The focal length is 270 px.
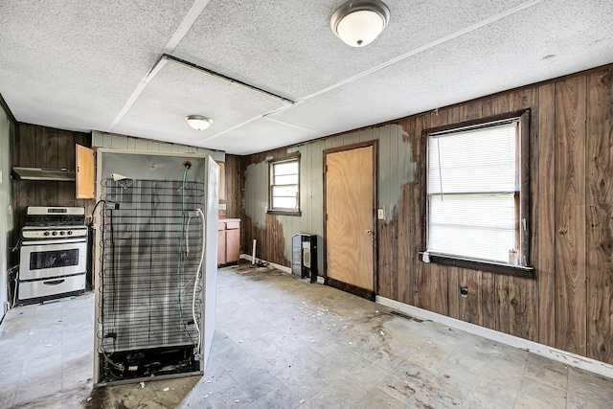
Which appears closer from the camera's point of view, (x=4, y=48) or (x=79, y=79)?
(x=4, y=48)

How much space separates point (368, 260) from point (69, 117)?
4.32 metres

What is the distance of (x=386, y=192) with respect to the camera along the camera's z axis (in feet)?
11.4

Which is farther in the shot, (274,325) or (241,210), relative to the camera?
(241,210)

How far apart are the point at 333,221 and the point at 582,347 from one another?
9.34ft

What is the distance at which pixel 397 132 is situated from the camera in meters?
3.36

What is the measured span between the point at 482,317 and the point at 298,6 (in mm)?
3115

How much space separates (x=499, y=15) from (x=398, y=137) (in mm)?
1843

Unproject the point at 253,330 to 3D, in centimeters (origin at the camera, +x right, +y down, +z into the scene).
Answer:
(-55, 130, 275)

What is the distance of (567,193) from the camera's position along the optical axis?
2.25m

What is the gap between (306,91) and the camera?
2568 mm

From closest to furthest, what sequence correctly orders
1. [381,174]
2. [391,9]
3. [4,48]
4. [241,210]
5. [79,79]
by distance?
[391,9]
[4,48]
[79,79]
[381,174]
[241,210]

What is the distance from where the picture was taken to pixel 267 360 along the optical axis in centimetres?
225

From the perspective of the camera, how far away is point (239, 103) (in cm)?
291

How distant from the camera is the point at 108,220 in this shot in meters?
1.86

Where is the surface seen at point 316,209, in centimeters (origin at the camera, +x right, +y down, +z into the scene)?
(17, 8, 448)

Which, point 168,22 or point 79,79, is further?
point 79,79

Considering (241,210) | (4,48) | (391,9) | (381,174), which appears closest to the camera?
(391,9)

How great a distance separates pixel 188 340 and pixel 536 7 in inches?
121

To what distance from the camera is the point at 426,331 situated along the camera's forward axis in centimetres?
276

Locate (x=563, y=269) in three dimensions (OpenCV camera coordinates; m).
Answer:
(2.19, 0.56, 2.28)

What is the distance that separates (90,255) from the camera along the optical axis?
4000 mm

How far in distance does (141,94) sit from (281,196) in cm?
301
